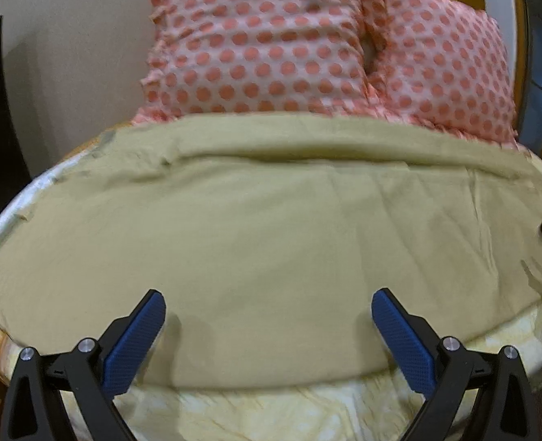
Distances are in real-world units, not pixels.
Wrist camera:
**Question:** What's the as-the-crow-flies distance from the point at (296, 419) to the point at (144, 31)?
**Answer:** 71.2 cm

**Question:** Is the distance from the camera to the point at (130, 188) smaller than the distance from the camera to the pale yellow patterned mattress near (271, 417)?
**Answer:** No

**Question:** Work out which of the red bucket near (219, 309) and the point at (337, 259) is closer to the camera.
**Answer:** I can't find the red bucket in this picture.

